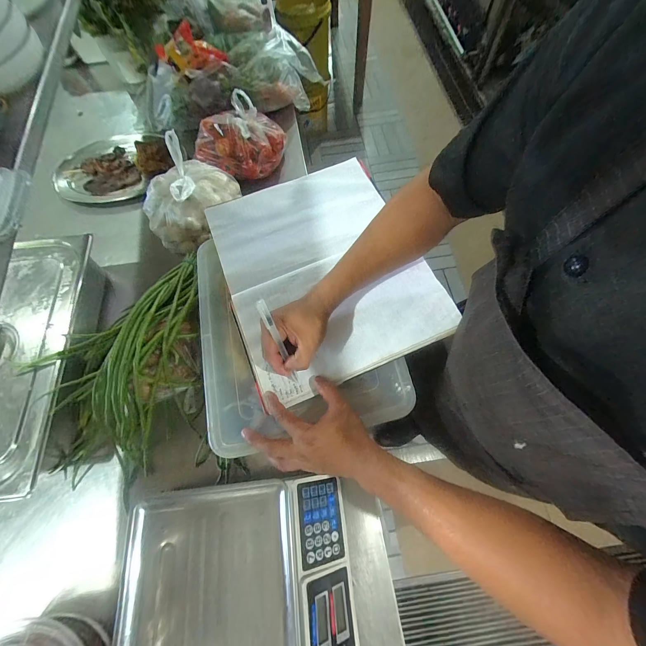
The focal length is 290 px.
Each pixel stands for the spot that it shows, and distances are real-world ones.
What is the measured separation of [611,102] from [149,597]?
0.73 meters

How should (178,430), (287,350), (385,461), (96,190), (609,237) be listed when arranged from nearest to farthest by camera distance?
1. (609,237)
2. (385,461)
3. (287,350)
4. (178,430)
5. (96,190)

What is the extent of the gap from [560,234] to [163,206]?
73.8 cm

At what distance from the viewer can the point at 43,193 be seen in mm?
769

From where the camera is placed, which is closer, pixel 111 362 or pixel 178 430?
pixel 111 362

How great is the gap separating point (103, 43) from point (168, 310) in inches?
40.97

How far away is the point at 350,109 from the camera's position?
2.13 m

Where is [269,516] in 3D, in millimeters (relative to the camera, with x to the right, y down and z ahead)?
(-81, 296, 442)

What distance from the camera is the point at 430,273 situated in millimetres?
478

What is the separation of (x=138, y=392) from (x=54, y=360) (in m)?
0.20

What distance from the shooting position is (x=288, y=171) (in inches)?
33.15

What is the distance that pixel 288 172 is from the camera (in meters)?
0.85

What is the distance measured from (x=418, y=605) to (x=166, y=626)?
1.03 metres

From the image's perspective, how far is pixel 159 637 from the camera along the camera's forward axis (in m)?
0.40

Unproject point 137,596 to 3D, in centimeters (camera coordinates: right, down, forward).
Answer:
(-26.8, 39.5, 41.8)

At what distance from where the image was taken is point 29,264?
2.038 feet

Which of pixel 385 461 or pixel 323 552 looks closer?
pixel 385 461

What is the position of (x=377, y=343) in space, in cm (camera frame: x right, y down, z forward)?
(8.5, 3.2, 44.7)

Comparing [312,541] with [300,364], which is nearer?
[300,364]

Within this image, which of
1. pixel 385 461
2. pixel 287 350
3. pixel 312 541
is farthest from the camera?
pixel 312 541

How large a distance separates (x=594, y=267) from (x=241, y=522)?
1.699ft

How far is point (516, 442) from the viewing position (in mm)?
266

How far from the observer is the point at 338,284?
0.42m
